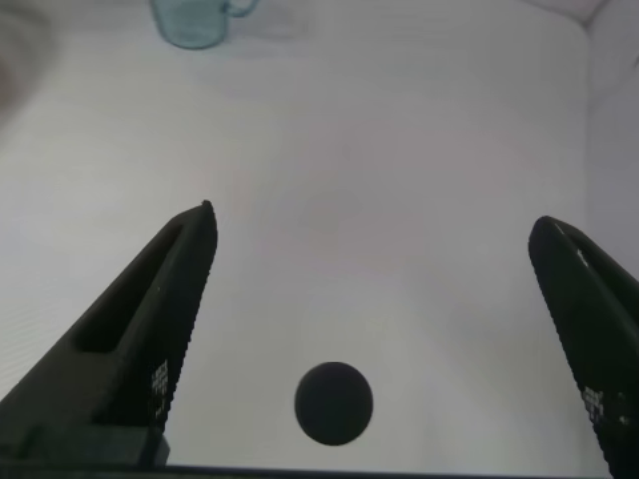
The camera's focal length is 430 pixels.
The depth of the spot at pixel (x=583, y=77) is 0.503 m.
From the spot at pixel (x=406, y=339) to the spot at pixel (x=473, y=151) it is 0.211 m.
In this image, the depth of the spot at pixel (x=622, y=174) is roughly 0.391 m.
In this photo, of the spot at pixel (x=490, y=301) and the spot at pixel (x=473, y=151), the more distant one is the spot at pixel (x=473, y=151).
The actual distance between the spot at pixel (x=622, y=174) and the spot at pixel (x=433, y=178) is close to 0.174 m.
